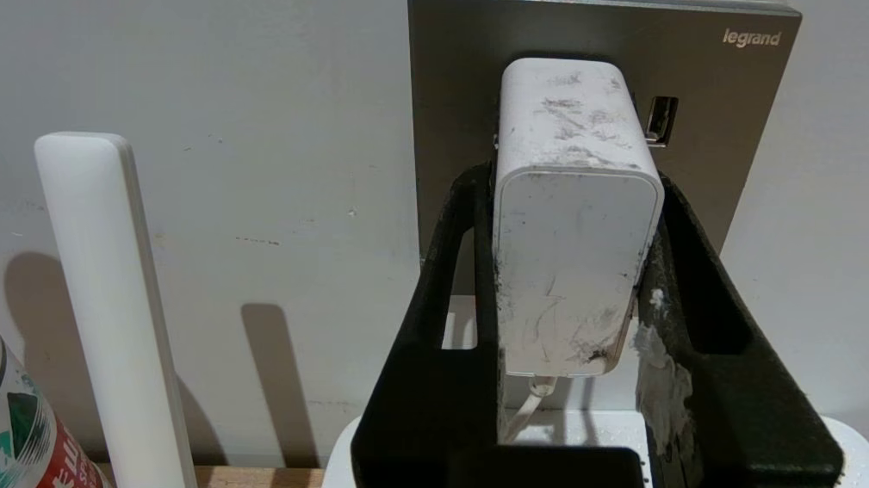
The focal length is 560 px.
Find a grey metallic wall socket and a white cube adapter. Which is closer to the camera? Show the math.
Grey metallic wall socket: at (717, 105), depth ≈ 14.3 cm
White cube adapter: at (574, 233), depth ≈ 10.3 cm
Comparison: 10.3 < 14.3
Answer: white cube adapter
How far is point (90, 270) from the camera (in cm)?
10.2
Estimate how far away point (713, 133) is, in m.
0.147
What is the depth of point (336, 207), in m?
0.169
